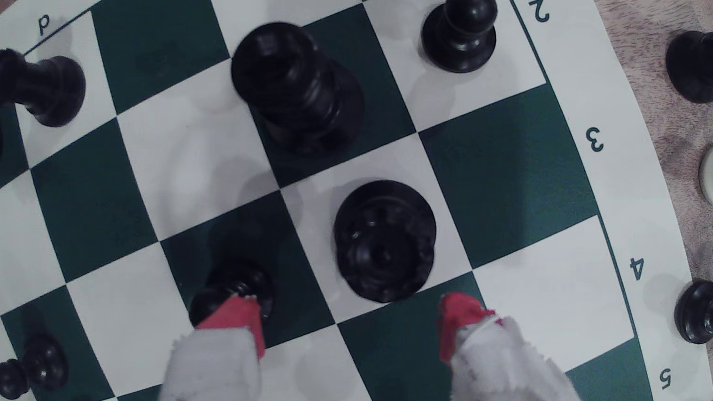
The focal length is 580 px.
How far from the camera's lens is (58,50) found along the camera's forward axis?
149mm

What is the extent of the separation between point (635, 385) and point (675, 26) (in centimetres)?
10.5

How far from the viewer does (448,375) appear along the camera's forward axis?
0.144 m

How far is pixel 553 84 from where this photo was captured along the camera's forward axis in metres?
0.140

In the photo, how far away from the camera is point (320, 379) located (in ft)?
0.481

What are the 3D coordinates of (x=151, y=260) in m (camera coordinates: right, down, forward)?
(-0.056, 0.016, 0.149)

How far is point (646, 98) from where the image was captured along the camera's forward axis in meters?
0.139

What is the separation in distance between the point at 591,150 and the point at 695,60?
1.60 inches

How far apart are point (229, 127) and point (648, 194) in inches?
4.42

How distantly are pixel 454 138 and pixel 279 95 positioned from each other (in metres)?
0.061

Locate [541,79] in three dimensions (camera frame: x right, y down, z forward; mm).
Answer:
(47, -31, 140)

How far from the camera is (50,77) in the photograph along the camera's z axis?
13.3cm

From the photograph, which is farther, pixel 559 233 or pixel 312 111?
pixel 559 233

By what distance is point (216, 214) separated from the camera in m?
0.147

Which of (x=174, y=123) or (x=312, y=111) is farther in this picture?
(x=174, y=123)

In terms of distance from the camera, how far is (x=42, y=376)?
0.465 feet

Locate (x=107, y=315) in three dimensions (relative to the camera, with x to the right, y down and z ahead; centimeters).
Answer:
(-7.3, 3.3, 15.1)

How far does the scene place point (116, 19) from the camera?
0.147 m

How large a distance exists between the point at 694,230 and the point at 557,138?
5.1 centimetres

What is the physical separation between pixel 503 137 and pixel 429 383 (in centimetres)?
6.7
